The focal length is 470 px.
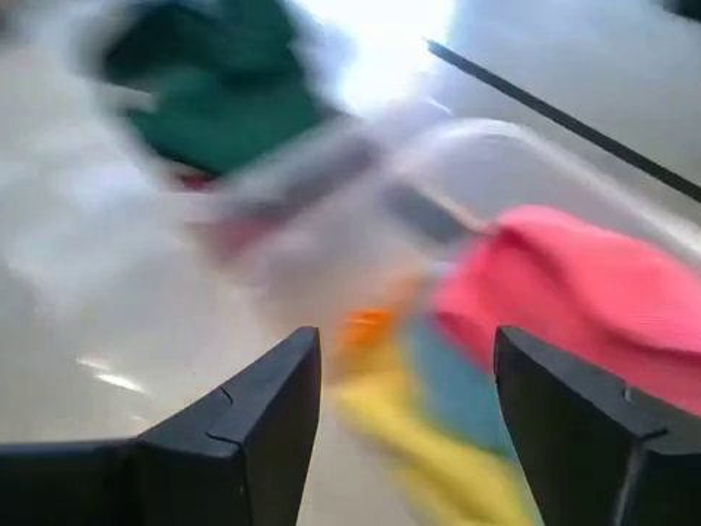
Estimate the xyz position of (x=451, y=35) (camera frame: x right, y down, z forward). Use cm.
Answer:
(12.1, -26.9, 57.0)

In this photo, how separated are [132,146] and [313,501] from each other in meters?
0.360

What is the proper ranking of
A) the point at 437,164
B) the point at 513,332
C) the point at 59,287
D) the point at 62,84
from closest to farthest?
the point at 513,332, the point at 59,287, the point at 437,164, the point at 62,84

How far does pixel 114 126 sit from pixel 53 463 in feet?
1.692

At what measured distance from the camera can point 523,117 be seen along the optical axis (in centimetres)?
49.2

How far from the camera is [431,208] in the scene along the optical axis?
1.386ft

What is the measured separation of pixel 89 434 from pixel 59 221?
0.635 ft

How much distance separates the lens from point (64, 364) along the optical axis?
13.84 inches

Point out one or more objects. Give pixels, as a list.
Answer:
- dark green towel (215,73)

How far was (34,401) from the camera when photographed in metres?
0.337

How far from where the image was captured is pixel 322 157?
45.6 cm

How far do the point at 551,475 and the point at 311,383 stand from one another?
0.150 feet

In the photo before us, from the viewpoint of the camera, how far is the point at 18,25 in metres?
0.581

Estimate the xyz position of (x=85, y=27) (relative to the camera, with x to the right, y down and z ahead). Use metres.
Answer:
(-0.311, -0.277, 0.578)

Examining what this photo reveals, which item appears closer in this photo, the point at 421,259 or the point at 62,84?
the point at 421,259

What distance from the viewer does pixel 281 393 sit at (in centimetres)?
7.5

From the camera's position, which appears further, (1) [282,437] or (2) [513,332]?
(2) [513,332]

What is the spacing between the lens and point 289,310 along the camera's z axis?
37.1 centimetres
